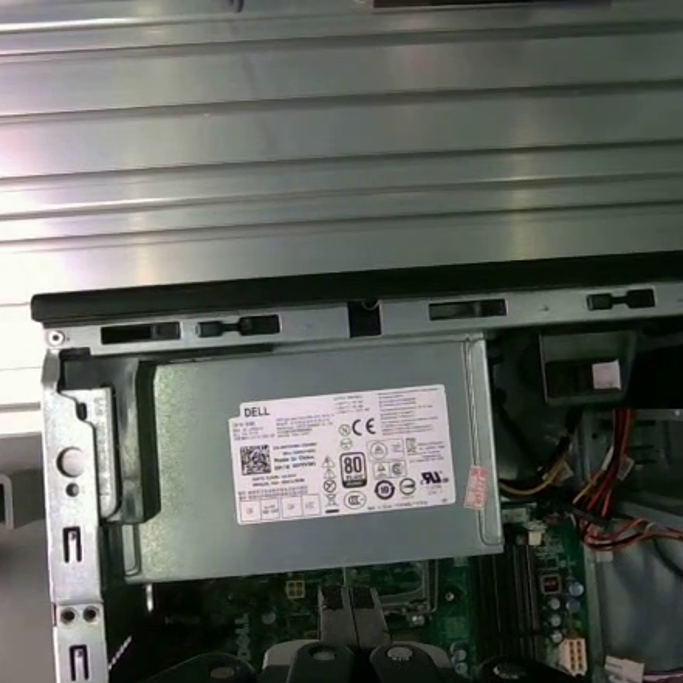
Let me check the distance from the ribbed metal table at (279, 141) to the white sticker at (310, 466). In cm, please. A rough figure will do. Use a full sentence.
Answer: distance from the ribbed metal table at (279, 141) to the white sticker at (310, 466) is roughly 25 centimetres
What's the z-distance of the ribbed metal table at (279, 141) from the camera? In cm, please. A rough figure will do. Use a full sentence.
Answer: In this image, the depth of the ribbed metal table at (279, 141) is roughly 38 centimetres.
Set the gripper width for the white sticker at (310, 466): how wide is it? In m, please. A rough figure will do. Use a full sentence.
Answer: The true width of the white sticker at (310, 466) is 0.04 metres.
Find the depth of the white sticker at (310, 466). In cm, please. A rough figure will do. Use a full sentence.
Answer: Looking through the camera, the white sticker at (310, 466) is about 22 centimetres away.
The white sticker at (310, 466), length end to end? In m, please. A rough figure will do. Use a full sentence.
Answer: The real-world length of the white sticker at (310, 466) comes to approximately 0.08 metres.
